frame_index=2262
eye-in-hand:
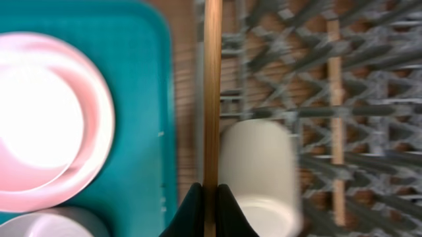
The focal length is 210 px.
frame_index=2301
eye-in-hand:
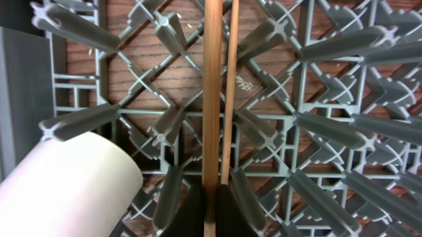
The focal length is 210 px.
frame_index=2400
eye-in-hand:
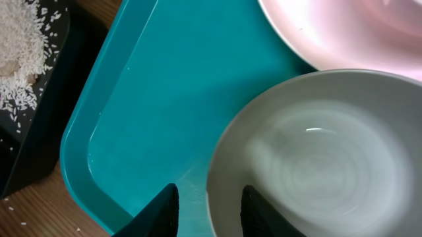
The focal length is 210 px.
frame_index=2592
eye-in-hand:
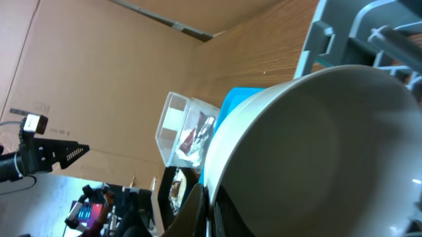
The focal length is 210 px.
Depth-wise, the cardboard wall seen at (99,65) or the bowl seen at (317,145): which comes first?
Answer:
the bowl
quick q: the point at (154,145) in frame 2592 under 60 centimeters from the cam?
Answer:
nope
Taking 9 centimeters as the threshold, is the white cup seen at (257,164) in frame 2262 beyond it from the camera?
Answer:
yep
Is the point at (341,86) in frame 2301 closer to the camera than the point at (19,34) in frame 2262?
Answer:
yep
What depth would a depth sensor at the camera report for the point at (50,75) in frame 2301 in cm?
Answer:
16.7 centimeters
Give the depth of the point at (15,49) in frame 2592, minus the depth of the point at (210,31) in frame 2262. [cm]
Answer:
78.9 centimeters
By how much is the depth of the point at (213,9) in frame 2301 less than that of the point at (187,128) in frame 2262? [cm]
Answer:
16.6 centimeters
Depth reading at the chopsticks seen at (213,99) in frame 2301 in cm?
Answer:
9.2 centimeters
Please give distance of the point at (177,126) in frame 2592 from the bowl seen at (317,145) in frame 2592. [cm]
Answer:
71.7 centimeters
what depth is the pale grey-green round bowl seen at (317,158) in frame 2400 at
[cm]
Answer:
13.1 centimeters
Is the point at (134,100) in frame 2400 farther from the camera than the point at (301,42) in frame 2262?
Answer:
nope
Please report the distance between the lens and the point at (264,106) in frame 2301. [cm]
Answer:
19.1 centimeters
